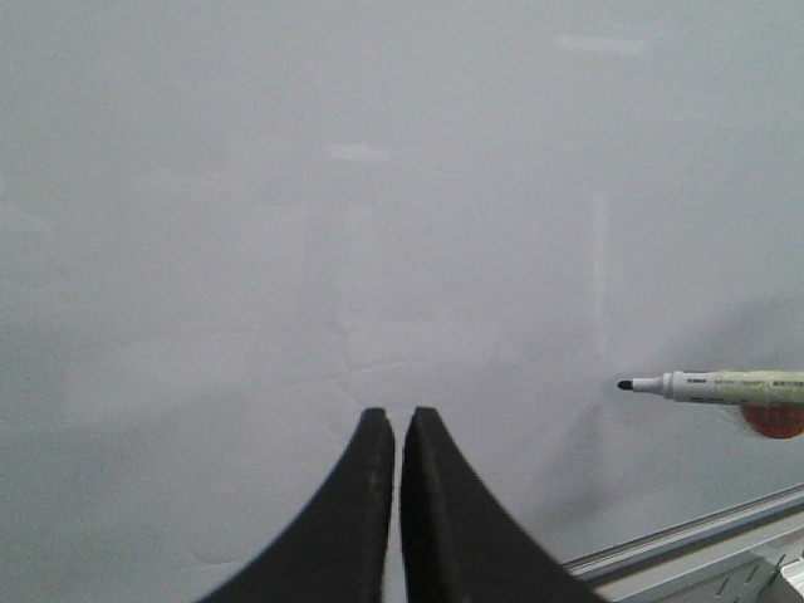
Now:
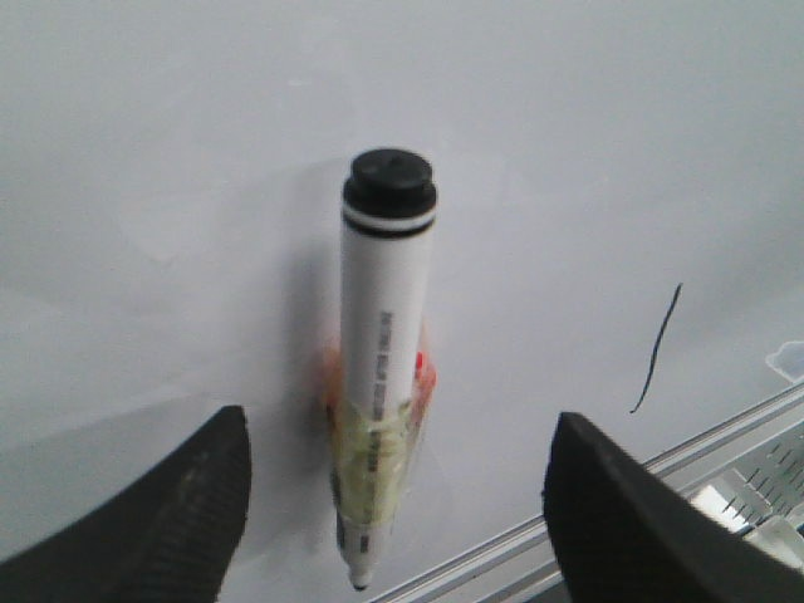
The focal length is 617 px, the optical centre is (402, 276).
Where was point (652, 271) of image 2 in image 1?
[595, 371]
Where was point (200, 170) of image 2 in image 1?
[385, 267]
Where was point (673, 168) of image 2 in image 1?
[603, 305]
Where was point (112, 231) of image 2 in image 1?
[345, 288]
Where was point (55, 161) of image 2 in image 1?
[339, 255]
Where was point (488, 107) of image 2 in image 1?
[506, 257]
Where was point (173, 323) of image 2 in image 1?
[351, 340]
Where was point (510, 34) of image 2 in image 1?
[519, 227]
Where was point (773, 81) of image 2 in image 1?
[655, 265]
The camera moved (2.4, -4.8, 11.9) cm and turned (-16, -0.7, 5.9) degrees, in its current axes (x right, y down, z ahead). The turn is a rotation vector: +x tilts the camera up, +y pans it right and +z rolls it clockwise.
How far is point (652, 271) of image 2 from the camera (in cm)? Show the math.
Match in image 1: (595, 371)
Lens distortion: small
Without the rotation = (595, 371) rotated by (16, 0.7, -5.9) degrees = (603, 177)
Shift in y = 177 − 271 = -94 px
Pixels from centre = 177 − 276 = -99 px
Depth = (focal length × move down − pixels from centre × move ahead) ÷ shift = (617 × (-4.8) − (-99) × 11.9) ÷ (-94) = (-2961.6 − (-1178.1)) ÷ (-94) = -1783.5 ÷ (-94) = 19.0 cm
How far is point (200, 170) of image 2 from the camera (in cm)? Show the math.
Match in image 1: (385, 267)
Lens distortion: small
Without the rotation = (385, 267) rotated by (16, 0.7, -5.9) degrees = (382, 91)
Shift in x = 382 − 200 = 182 px
Pixels from centre = 382 − 402 = -20 px
Depth = (focal length × move right − pixels from centre × move ahead) ÷ shift = (617 × 2.4 − (-20) × 11.9) ÷ 182 = (1480.8 − (-238)) ÷ 182 = 1718.8 ÷ 182 = 9.4 cm
